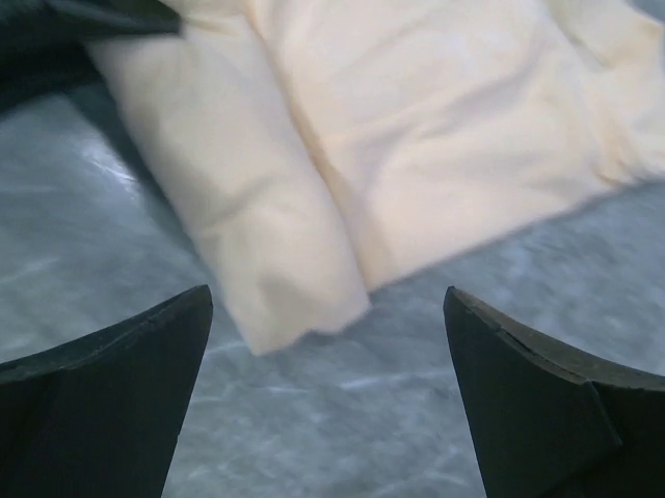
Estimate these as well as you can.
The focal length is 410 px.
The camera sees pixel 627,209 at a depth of twenty-five centimetres.
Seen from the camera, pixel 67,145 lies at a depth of twenty-three centimetres.
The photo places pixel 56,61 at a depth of sixteen centimetres.
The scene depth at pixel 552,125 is twenty-three centimetres.
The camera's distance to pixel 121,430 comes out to nine centimetres.
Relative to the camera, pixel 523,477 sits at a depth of nine centimetres.
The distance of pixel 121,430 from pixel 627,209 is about twenty-eight centimetres.
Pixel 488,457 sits eleven centimetres from the camera.
